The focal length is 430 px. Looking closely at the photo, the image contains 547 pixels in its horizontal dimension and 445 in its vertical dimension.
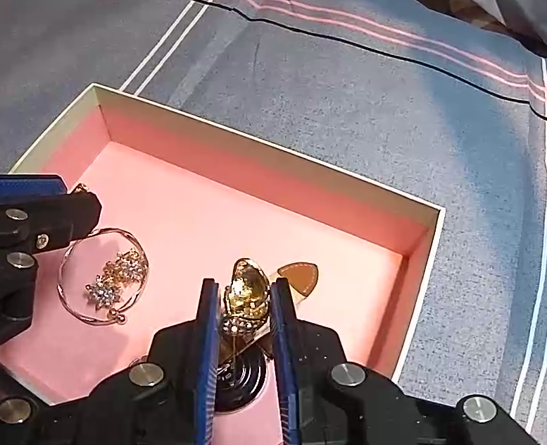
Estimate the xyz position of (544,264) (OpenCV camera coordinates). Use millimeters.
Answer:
(171, 30, 234)

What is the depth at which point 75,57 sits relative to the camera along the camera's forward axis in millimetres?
294

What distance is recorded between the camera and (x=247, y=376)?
18.6 centimetres

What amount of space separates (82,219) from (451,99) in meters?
0.25

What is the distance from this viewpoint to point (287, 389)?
8.0 cm

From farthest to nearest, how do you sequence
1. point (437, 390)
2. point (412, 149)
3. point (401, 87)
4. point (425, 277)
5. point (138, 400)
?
point (401, 87)
point (412, 149)
point (437, 390)
point (425, 277)
point (138, 400)

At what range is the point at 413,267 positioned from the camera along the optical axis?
203 mm

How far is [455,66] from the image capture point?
299 mm

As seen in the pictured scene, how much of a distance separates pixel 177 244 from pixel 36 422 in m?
0.16

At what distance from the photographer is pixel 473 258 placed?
0.744ft

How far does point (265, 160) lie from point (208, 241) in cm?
5.3

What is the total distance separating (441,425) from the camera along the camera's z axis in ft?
0.23

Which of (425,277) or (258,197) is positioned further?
(258,197)

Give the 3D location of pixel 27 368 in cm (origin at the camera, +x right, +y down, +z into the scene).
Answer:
(-12.1, 7.7, 18.4)

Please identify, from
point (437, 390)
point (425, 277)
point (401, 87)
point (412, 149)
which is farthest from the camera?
point (401, 87)

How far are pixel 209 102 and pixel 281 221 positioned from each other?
101 mm

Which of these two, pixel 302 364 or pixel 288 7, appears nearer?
pixel 302 364

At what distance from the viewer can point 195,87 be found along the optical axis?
28.5 cm

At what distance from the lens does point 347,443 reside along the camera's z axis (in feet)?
0.22

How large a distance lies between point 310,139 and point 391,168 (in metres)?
0.05

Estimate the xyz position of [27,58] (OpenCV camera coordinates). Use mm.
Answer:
(-200, -130, 292)

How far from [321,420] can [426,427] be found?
0.065 feet

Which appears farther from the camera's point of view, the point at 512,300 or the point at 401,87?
the point at 401,87
